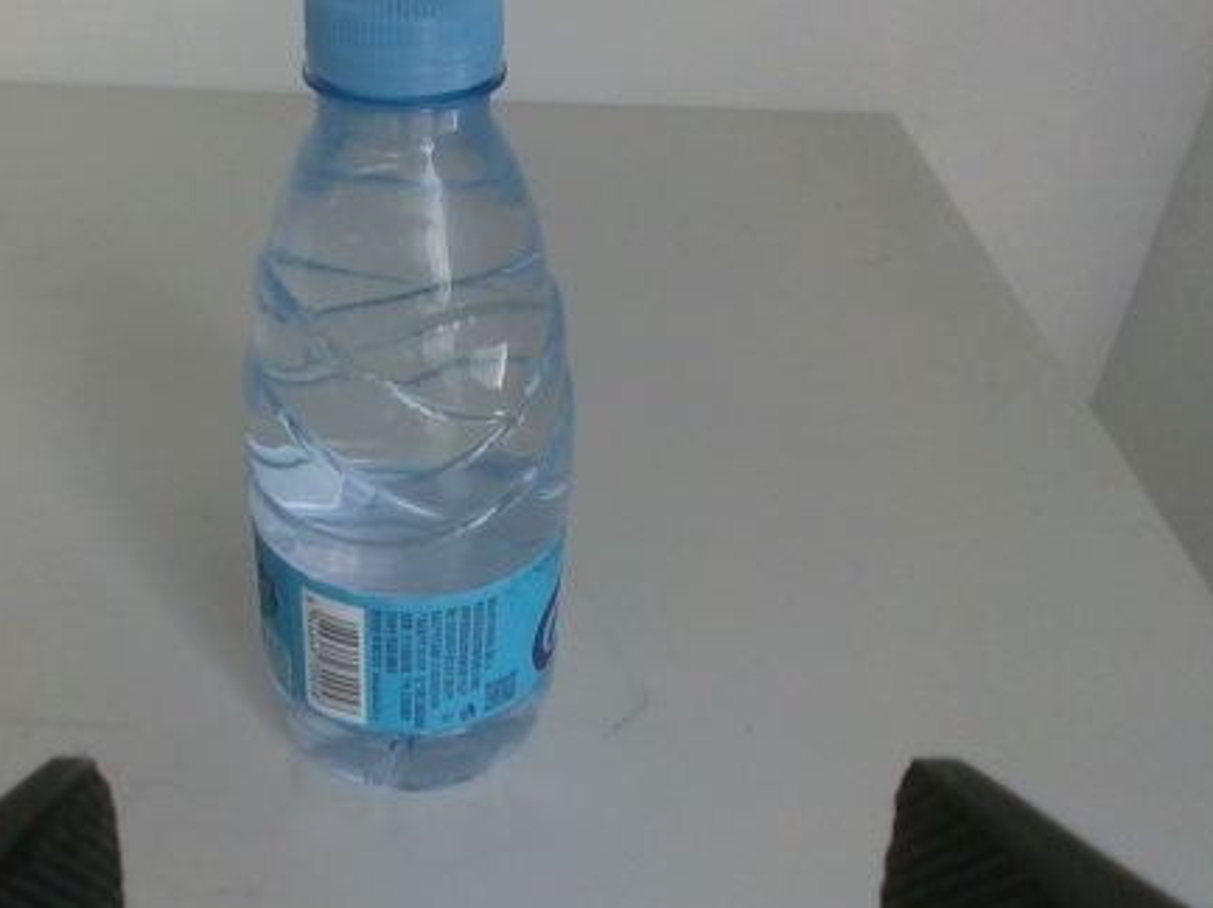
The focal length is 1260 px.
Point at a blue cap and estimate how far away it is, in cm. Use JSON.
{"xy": [396, 51], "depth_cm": 19.2}
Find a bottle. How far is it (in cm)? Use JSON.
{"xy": [407, 388], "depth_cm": 21.9}
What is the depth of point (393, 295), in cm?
21.2
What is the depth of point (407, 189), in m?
0.206
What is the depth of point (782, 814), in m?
0.285
